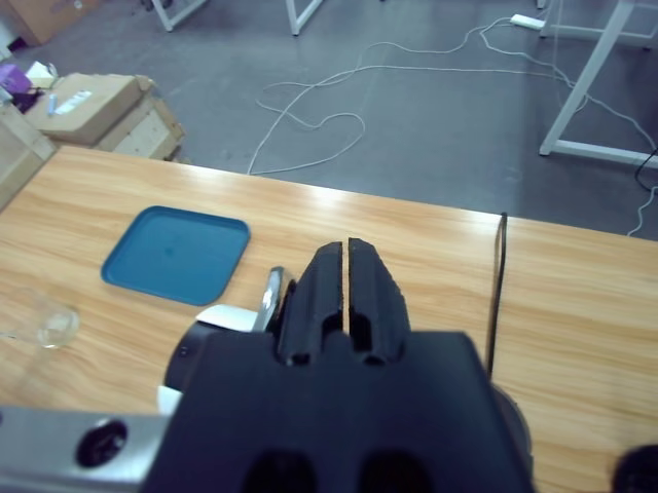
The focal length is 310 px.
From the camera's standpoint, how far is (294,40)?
2425 mm

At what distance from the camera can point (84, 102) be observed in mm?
1090

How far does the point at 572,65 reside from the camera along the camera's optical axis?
6.272 ft

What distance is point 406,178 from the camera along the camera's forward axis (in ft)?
5.155

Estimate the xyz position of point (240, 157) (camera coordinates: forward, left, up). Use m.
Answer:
(1.784, 0.570, 0.604)

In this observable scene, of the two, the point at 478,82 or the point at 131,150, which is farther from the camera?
the point at 478,82

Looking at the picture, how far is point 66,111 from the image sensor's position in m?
1.081

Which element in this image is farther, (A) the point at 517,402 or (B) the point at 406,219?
(B) the point at 406,219

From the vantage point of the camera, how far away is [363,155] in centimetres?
168.8

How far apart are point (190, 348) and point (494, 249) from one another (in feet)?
1.462

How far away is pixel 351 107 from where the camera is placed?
1.912 meters

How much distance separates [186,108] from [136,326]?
2.126 m

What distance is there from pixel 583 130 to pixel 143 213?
6.741ft

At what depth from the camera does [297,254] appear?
20.14 inches

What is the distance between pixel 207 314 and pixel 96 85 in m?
1.409

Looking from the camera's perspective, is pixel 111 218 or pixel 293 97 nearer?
pixel 111 218

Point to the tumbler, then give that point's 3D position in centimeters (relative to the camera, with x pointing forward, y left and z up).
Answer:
(51, 327), at (48.4, 46.2, -10.7)

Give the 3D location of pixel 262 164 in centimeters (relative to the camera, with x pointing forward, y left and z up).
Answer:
(173.1, 42.5, 54.6)
